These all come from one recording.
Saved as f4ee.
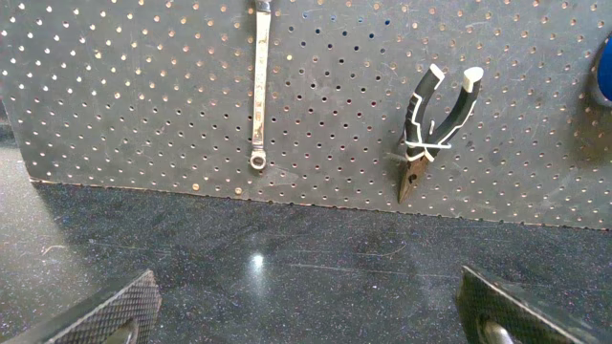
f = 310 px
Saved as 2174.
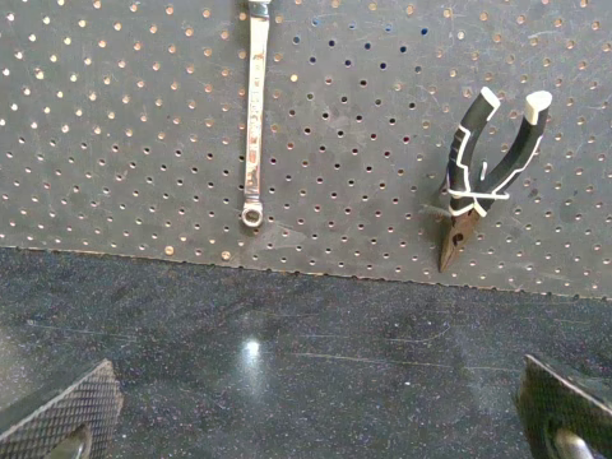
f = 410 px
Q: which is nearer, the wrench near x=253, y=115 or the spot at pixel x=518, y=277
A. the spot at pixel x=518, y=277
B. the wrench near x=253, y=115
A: B.
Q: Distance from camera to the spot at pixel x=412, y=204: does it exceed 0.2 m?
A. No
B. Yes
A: B.
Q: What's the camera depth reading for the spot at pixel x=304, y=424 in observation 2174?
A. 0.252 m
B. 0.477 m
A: A.
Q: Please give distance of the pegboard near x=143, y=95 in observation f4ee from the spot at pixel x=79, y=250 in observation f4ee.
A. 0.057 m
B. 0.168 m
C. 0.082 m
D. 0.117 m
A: B.
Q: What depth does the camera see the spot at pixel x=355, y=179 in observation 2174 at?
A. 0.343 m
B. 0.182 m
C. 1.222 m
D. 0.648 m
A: A.
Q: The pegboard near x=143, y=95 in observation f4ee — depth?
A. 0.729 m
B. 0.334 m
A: B.
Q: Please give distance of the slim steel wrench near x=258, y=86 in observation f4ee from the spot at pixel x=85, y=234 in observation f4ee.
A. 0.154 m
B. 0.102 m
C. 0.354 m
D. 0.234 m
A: D.
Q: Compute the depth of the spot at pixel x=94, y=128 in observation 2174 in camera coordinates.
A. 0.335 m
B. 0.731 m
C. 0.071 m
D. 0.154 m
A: A.
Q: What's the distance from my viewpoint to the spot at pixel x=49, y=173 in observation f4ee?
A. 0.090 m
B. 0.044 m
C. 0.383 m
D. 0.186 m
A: C.
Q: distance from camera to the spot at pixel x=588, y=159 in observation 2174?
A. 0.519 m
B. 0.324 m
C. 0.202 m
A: B.
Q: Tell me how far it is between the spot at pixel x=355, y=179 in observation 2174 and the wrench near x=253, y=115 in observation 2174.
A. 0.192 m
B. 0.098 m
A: B.
